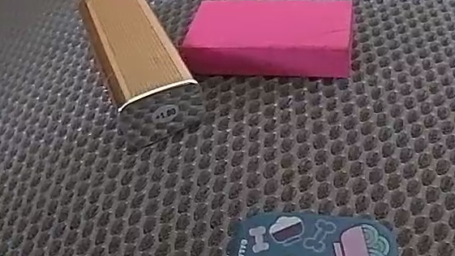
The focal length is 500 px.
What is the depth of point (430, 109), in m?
0.170
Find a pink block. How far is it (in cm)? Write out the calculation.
Location: (276, 39)
Edge pixels: (184, 38), (351, 38)
Size in pixels = 351 - 184 = 167 px
Physical size ≈ 6.2 cm
Distance from the camera = focal length * physical size / size in pixels = 500 * 6.2 / 167 = 18.6 cm
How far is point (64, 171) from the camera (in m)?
0.166
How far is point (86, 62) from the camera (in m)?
0.205
